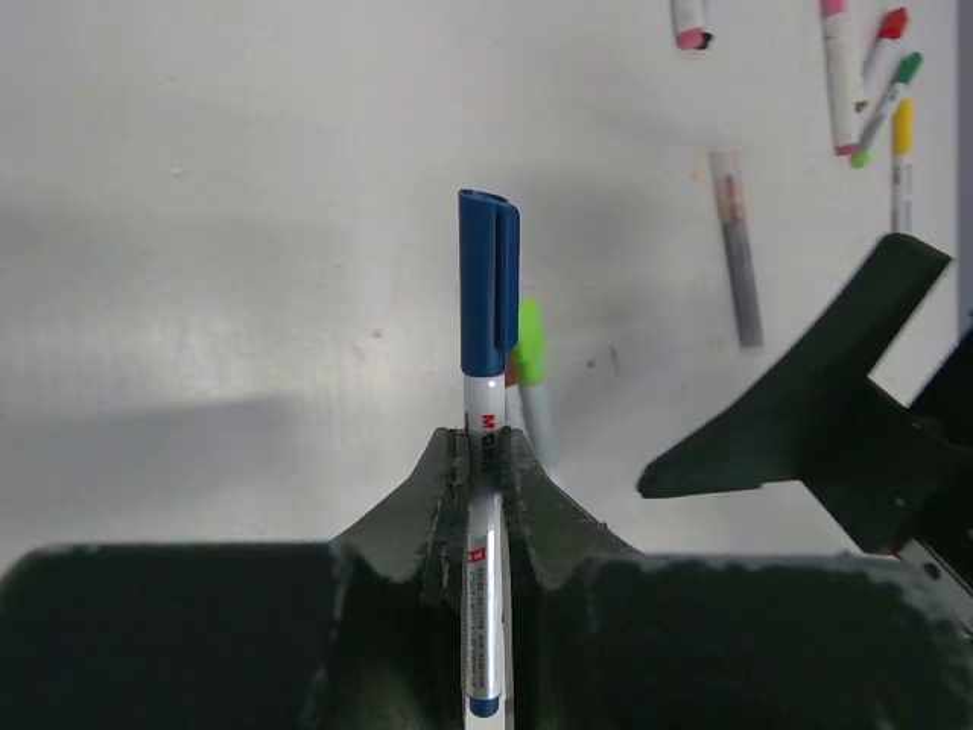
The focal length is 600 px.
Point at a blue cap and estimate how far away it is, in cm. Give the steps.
Location: (488, 219)
Edges: (488, 193), (491, 375)
Span in the image = sqrt((491 - 488)**2 + (375 - 193)**2) = 182 px
Real span ~ 4.0 cm
Depth = focal length * real span / span in the image = 600 * 4.0 / 182 = 13.2 cm
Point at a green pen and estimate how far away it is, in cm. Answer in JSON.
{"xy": [909, 64], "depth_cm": 47.2}
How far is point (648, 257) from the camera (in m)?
0.30
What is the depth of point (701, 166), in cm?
32.8
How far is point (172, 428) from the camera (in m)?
0.18
